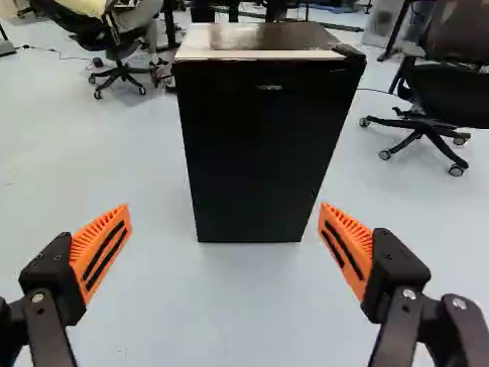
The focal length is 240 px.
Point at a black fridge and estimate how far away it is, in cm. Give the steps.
Pixel: (265, 147)
Edges: (181, 132), (340, 132)
Apparent size = 340 - 181 = 159 px
Physical size: about 45.9 cm
Depth = focal length * physical size / apparent size = 240 * 45.9 / 159 = 69.3 cm
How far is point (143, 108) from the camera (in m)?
2.061
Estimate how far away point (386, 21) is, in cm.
305.2
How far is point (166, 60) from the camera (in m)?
2.948
